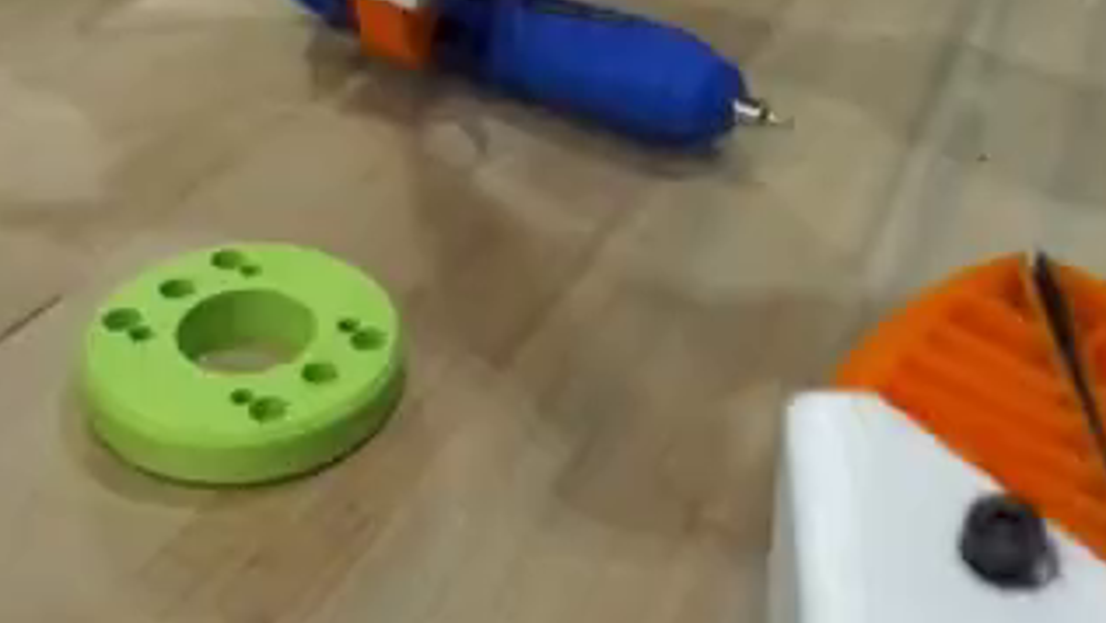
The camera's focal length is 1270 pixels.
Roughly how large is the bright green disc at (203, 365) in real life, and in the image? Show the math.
True span ≈ 8.3 cm
Edge pixels: (82, 365), (400, 365)
Apparent span = 400 - 82 = 318 px
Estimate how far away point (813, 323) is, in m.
0.438
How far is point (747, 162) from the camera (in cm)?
51.6
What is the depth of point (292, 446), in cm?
33.9
